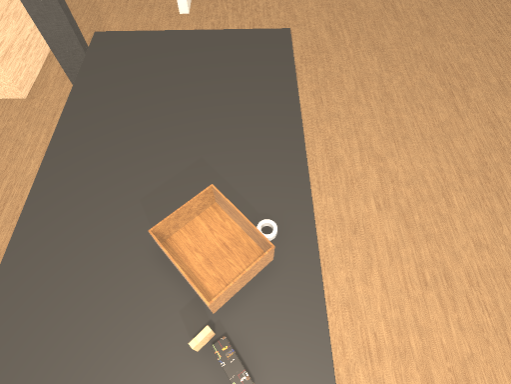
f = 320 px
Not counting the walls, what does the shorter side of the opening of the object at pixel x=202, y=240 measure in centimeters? 17.6
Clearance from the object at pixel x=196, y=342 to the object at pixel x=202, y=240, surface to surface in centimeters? 3.2
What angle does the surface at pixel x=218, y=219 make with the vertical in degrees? 90
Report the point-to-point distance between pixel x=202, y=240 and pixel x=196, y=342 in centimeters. 24.4
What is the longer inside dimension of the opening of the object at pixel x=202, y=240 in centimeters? 21.1
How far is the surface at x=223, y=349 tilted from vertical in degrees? 90
